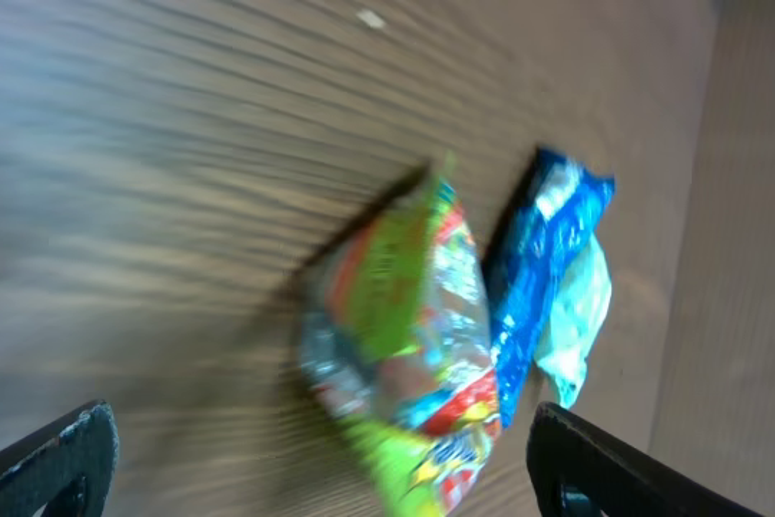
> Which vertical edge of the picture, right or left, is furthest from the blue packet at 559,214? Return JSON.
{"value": "left"}
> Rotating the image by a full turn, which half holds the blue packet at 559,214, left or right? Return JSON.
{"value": "right"}
